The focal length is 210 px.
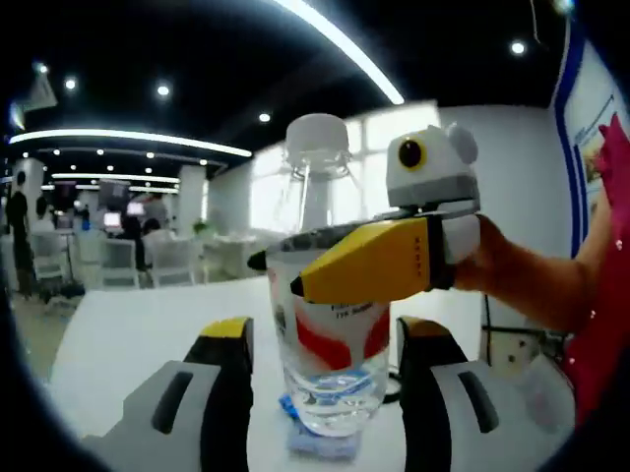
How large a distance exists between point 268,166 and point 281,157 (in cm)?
44.9

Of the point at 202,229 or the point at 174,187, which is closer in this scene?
the point at 202,229

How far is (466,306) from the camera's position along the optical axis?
29.52 inches

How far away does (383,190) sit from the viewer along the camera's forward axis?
2594 mm

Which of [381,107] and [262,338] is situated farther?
[381,107]

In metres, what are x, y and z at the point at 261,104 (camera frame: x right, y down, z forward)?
(-1.002, -2.043, 2.845)

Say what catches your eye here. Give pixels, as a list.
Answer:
- bottle [328,324]

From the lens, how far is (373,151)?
2.666m

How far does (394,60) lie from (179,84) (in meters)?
2.885

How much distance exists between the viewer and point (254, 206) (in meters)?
4.537

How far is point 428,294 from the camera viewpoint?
97.6cm

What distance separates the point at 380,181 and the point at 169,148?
4860 millimetres

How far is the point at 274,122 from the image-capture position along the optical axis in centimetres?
354.5

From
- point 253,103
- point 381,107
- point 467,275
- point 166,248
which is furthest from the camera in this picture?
point 253,103

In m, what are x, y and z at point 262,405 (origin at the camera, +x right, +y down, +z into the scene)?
(-0.117, 0.337, 0.283)

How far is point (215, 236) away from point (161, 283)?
5.471ft

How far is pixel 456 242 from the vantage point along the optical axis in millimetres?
88

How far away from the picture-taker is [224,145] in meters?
3.783
